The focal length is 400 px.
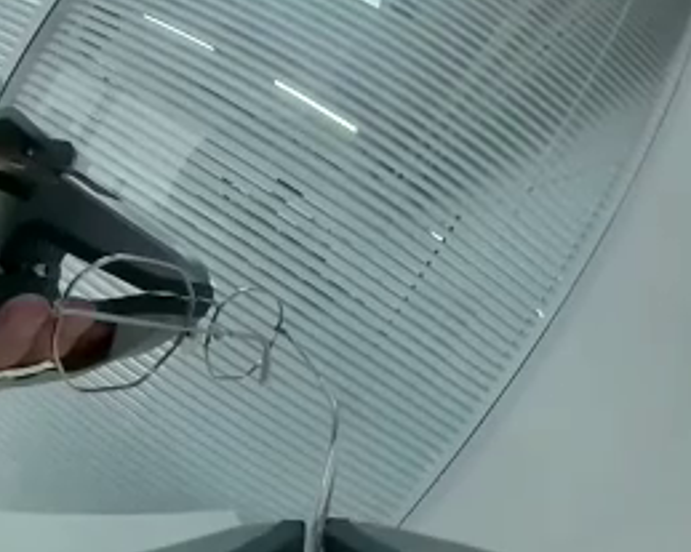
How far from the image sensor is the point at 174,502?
62.6 centimetres

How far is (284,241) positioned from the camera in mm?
658

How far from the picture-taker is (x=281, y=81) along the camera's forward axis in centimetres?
65.1

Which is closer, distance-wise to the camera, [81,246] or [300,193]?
[81,246]

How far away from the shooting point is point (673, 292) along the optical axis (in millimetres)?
561

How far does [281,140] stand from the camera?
2.143 feet

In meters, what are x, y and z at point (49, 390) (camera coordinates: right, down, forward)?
(-0.534, 0.198, 0.602)

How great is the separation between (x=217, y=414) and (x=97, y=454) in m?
0.251

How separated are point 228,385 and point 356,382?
8.52 inches

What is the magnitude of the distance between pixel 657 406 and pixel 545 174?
420 mm

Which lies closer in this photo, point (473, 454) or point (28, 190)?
point (28, 190)

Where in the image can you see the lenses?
(236, 342)

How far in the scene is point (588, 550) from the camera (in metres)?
0.474

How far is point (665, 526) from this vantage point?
0.415 meters

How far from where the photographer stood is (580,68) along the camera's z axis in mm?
668

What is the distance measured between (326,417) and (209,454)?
21.8 centimetres

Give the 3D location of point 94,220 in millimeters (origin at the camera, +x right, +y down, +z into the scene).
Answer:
(-103, -25, 150)
